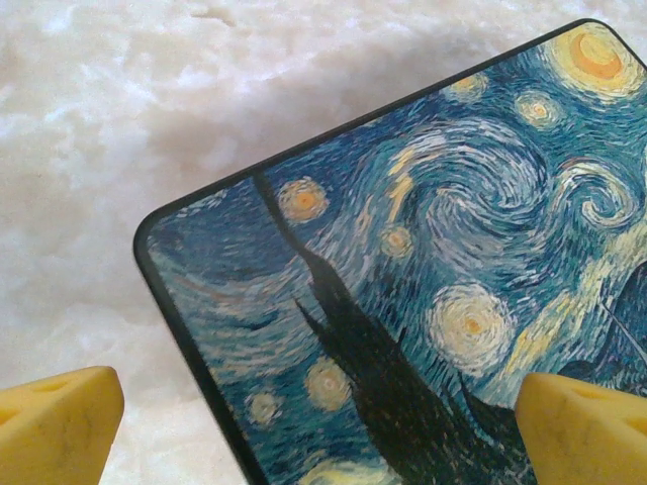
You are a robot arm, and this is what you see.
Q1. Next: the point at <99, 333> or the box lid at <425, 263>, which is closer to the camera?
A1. box lid at <425, 263>

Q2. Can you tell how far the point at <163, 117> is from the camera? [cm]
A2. 24.0

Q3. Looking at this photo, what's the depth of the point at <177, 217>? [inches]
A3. 5.3

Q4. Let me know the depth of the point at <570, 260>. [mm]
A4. 151

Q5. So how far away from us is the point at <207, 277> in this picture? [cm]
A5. 13.0

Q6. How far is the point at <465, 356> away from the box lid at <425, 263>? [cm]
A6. 3.4

